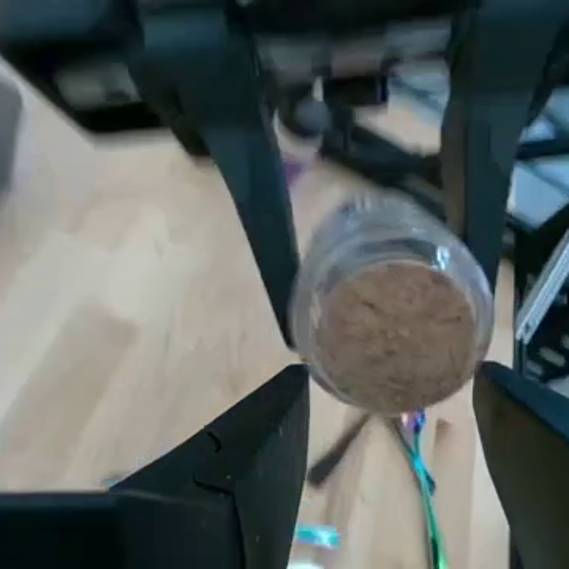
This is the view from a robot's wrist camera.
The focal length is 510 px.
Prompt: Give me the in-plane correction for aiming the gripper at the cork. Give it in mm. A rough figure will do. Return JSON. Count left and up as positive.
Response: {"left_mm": -1, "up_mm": 19}

